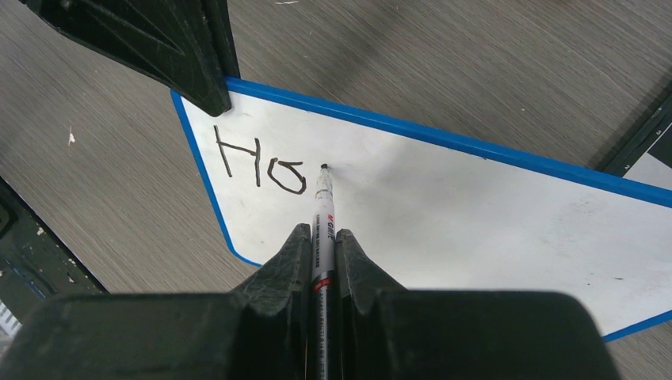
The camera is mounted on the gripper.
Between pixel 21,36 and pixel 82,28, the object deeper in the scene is pixel 21,36.
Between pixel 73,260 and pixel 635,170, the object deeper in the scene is pixel 73,260.
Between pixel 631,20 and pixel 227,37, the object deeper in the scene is pixel 631,20.
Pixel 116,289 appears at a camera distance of 38.8 cm.
